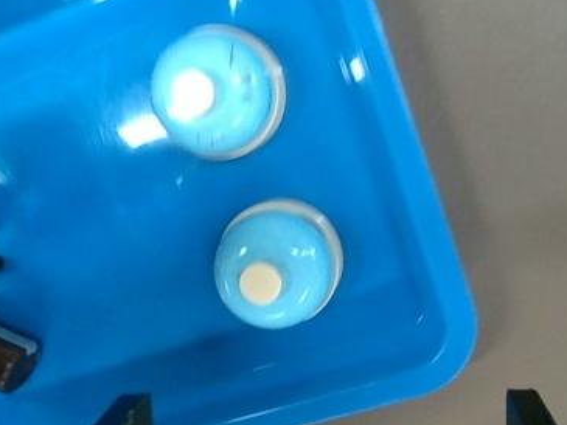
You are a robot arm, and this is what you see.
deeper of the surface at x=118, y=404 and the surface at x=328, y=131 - The surface at x=328, y=131.
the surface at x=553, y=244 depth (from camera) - 0.289 m.
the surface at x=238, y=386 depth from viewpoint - 0.344 m.
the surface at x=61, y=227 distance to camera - 0.354 m.
